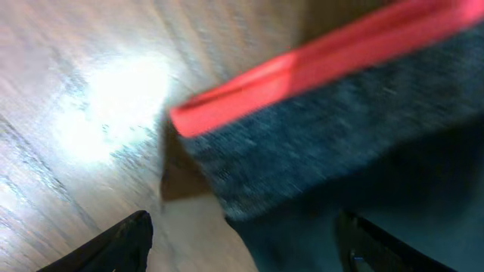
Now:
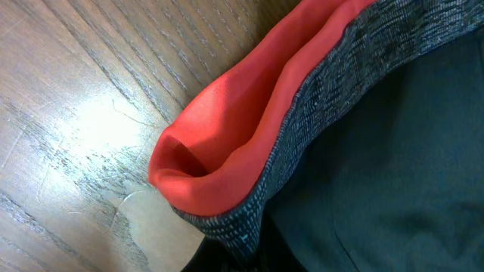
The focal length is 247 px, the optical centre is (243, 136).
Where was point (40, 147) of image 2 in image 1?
[81, 107]
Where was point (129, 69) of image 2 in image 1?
[198, 29]
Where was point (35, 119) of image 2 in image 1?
[79, 73]
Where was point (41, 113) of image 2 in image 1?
[87, 66]
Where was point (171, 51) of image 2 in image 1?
[252, 13]
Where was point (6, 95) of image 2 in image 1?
[53, 39]
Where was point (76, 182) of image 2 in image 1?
[113, 154]
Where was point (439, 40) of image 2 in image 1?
out of view
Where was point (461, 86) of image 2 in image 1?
out of view
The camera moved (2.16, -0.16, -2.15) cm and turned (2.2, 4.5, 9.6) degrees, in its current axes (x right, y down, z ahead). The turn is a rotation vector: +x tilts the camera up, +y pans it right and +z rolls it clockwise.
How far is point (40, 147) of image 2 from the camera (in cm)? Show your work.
In image 1: (81, 107)
Lens distortion: small
Without the rotation = (81, 107) rotated by (-2.2, -4.5, -9.6) degrees = (50, 146)
Shift in x = 50 - 40 = 10 px
Pixels from centre = 50 - 243 = -193 px
Depth = (focal length * move right - pixels from centre * move ahead) / shift = (247 * 2.16 - (-193) * (-2.15)) / 10 = (533.52 - 414.95) / 10 = 118.57 / 10 = 11.9 cm
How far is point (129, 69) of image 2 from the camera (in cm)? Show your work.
In image 1: (198, 29)
Lens distortion: small
Without the rotation = (198, 29) rotated by (-2.2, -4.5, -9.6) degrees = (162, 49)
Shift in x = 162 - 129 = 33 px
Pixels from centre = 162 - 243 = -81 px
Depth = (focal length * move right - pixels from centre * move ahead) / shift = (247 * 2.16 - (-81) * (-2.15)) / 33 = (533.52 - 174.15) / 33 = 359.37 / 33 = 10.9 cm
